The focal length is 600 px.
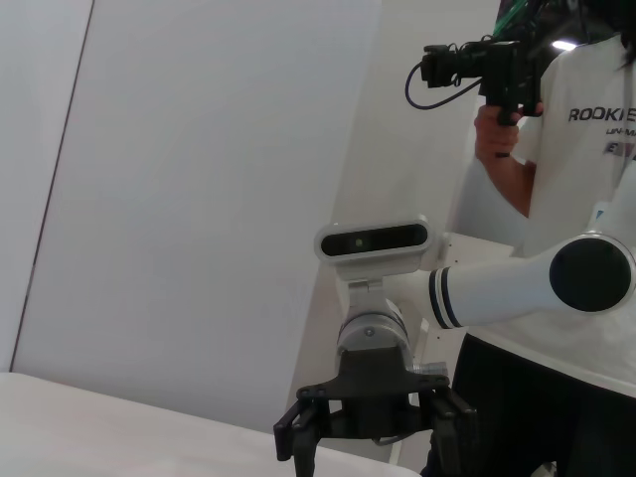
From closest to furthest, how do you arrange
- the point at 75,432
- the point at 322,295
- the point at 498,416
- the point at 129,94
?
the point at 75,432
the point at 129,94
the point at 498,416
the point at 322,295

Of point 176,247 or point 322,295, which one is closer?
point 176,247

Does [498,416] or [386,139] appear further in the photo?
[386,139]

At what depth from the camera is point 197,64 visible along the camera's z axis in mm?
850

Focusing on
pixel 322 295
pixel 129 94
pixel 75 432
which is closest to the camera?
pixel 75 432

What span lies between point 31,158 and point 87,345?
256 millimetres

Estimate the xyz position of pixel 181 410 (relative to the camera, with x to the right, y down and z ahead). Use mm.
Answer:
(-178, 233, 834)

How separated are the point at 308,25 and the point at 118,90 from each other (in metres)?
0.28

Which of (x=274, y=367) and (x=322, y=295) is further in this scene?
(x=322, y=295)

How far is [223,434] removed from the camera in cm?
77.6

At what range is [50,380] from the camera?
2.685 feet

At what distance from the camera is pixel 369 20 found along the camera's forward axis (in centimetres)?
89.1

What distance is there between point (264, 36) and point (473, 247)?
39.51 inches

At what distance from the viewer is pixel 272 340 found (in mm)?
854

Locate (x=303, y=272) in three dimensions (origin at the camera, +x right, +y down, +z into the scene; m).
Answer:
(-0.011, 0.045, 0.861)

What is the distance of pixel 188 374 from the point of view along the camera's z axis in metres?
0.84

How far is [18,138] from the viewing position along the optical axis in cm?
72.1

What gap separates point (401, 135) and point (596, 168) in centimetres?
87.5

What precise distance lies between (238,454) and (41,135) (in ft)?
1.53

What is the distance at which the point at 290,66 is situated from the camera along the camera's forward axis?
870 mm

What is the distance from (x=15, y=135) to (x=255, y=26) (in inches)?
14.01

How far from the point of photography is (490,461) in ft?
3.47

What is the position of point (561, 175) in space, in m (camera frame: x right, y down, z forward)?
(0.395, -0.104, 0.962)
